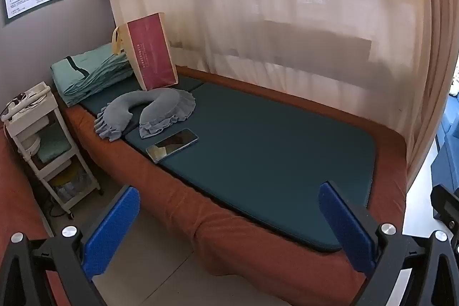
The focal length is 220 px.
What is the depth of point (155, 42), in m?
0.854
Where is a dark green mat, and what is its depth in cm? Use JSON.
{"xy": [264, 157], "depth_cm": 63.1}
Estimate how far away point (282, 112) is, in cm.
81.8
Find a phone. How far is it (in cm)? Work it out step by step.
Location: (172, 146)
Edges: (149, 157), (193, 132)
Span in the image = sqrt((193 - 149)^2 + (157 - 132)^2) = 51 px
Actual span ≈ 16.7 cm
Depth = focal length * actual span / span in the image = 220 * 16.7 / 51 = 72.0 cm
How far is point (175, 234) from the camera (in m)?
0.559
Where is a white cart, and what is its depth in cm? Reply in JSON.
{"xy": [56, 165], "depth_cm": 97.2}
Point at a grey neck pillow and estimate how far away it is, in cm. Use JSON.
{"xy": [150, 111], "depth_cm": 78.5}
